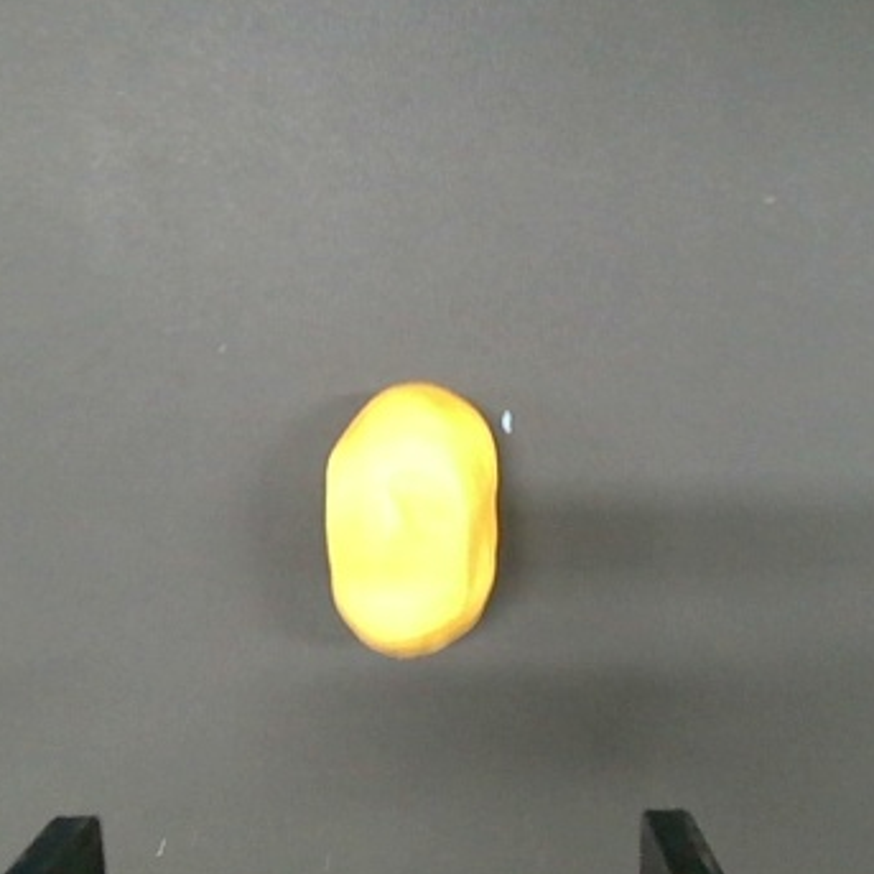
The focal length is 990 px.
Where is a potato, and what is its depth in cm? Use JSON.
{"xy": [414, 518], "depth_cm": 31.9}
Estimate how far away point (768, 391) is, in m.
0.367
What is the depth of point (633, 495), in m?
0.375
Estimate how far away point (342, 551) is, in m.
0.327
